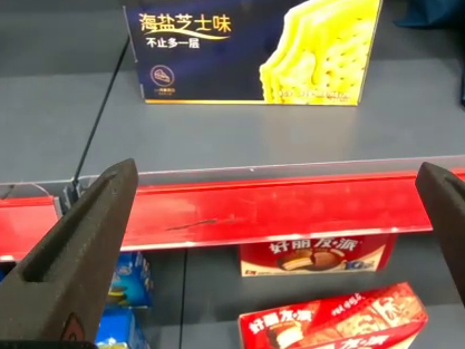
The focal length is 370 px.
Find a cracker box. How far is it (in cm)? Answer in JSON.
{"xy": [254, 39], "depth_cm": 23.1}
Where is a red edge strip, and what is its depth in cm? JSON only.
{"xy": [267, 211], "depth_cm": 22.3}
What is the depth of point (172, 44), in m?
0.236
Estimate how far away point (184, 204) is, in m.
0.218
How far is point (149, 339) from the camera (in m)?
0.557
